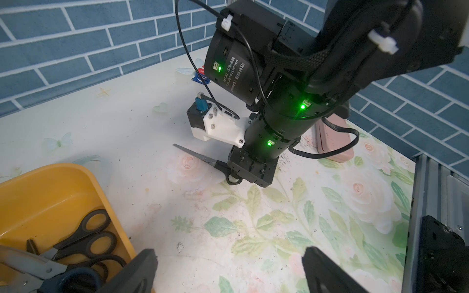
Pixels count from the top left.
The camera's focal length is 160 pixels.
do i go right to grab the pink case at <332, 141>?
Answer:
yes
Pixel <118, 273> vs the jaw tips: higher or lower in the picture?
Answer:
lower
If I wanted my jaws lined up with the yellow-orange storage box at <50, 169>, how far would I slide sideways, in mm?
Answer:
left 225 millimetres
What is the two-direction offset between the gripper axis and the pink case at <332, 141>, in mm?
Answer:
right 230 millimetres, down 53 millimetres
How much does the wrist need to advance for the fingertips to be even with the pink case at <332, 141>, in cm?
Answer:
approximately 27.8 centimetres
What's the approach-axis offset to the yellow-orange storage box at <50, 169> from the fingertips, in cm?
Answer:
approximately 11.4 centimetres
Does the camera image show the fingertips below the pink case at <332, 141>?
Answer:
yes
